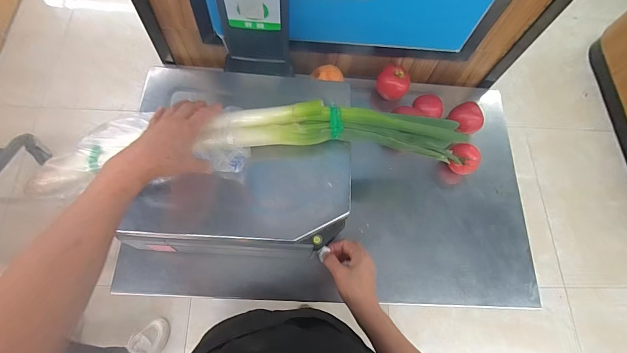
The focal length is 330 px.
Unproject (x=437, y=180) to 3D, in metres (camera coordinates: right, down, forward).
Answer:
(0.263, 0.009, 0.710)

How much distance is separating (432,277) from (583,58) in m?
1.85

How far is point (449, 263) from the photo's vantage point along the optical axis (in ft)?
2.14

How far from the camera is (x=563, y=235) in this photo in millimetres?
1500

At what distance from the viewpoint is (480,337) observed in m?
1.33

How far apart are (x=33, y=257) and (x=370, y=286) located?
400 mm

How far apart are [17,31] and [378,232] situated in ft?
7.02

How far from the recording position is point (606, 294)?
137.6 centimetres

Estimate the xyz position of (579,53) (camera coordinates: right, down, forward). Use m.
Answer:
(1.413, -0.652, 1.784)

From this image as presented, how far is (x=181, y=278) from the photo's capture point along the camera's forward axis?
1.948 feet

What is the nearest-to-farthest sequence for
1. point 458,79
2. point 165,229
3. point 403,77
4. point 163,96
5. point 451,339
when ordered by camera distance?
point 165,229 → point 163,96 → point 403,77 → point 458,79 → point 451,339

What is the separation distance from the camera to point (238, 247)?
624 mm

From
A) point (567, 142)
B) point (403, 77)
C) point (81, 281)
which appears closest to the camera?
point (81, 281)

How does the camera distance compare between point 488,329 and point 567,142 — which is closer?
point 488,329

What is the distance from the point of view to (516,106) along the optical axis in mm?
1717

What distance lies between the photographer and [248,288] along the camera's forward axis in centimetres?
61.8

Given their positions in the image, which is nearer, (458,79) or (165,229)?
(165,229)

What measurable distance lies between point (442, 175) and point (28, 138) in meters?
1.56

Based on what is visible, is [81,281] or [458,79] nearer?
[81,281]

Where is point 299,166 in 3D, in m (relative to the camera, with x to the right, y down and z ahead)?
(-0.024, -0.016, 0.544)

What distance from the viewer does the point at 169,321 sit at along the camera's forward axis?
126.9cm

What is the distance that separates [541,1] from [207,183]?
2.193 ft
